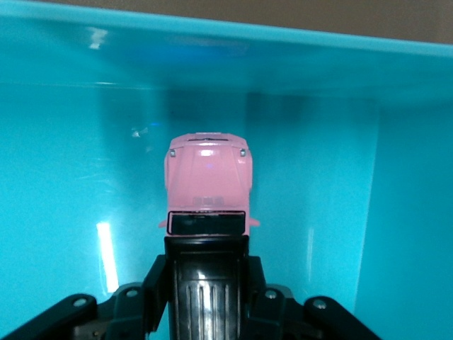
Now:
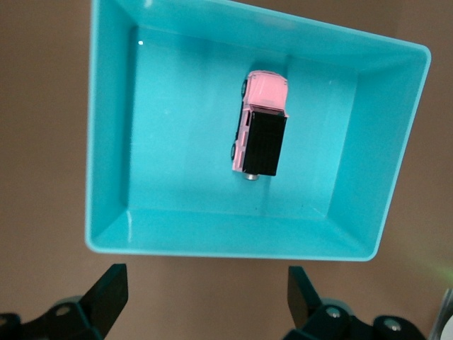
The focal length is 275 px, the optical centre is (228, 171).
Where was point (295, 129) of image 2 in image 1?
[278, 220]
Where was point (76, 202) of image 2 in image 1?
out of view
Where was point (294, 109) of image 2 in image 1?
[271, 187]
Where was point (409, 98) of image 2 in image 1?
out of view
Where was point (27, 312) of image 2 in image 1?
out of view
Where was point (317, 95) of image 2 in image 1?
[312, 156]
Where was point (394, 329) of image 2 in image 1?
on the gripper
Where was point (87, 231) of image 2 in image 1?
out of view
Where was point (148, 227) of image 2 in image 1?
out of view
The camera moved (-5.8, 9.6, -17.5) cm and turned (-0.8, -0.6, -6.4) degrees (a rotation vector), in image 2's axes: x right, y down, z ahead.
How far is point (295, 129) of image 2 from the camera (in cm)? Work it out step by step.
Same point in image 1: (278, 220)
Lens distortion: small
Without the rotation = (278, 220) rotated by (0.8, 0.6, 6.4) degrees = (275, 222)
Disparity in y = 222 - 129 = 93 px
Pixels from centre = 222 - 171 = 51 px
Depth = (focal length * move down - pixels from centre * move ahead) / disparity = (275 * 9.6 - 51 * (-17.5)) / 93 = (2640 - (-892.5)) / 93 = 3532.5 / 93 = 38.0 cm
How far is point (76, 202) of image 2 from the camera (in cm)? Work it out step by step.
Same point in image 1: out of view, so can't triangulate
Estimated depth ≈ 35.0 cm
